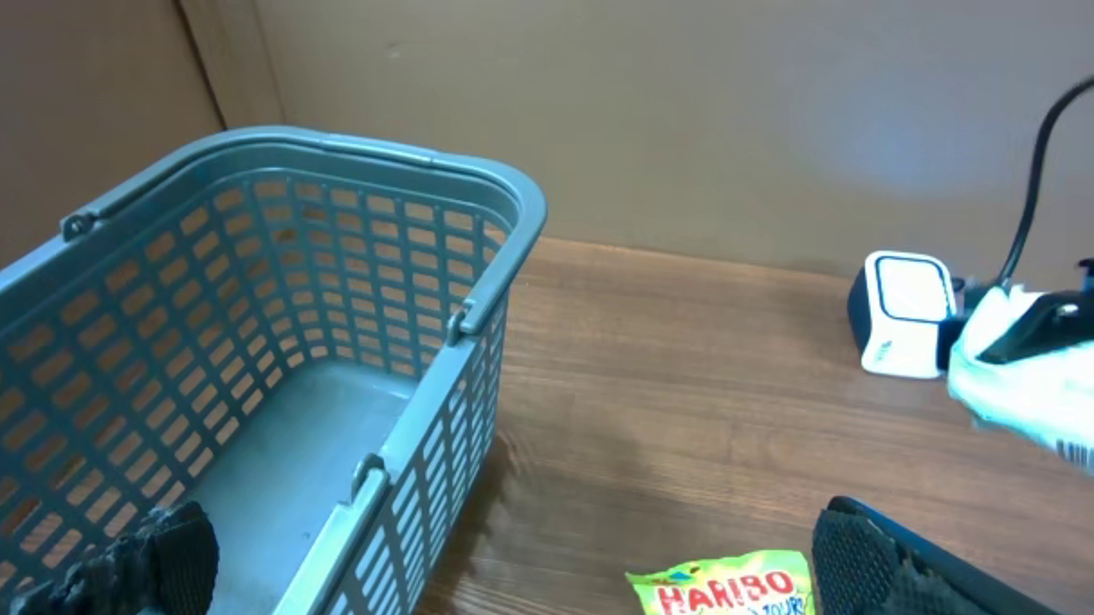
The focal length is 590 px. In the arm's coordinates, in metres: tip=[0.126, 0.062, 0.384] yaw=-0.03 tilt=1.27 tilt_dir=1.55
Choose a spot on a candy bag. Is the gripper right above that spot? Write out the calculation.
Candy bag: pixel (730, 603)
Where the gripper would land: below the picture
Offset right in the picture ≈ 0.157 m
Offset up in the picture ≈ 0.129 m
Picture right, in the arm's axes = (cos(yaw), sin(yaw)) = (cos(-0.03), sin(-0.03)) = (1.000, -0.030)
Picture up, in the arm's axes = (-sin(yaw), cos(yaw)) = (0.030, 1.000)
Move = offset right × picture right + offset up × picture up = 0.157 × (1.000, -0.030) + 0.129 × (0.030, 1.000) = (0.161, 0.124) m
Goal = tip + move = (0.126, 0.062) + (0.161, 0.124) = (0.287, 0.186) m
Distance to move = √(0.161² + 0.124²) = 0.203 m
Lined up (within 0.02 m)? 0.203 ≥ 0.02, so no
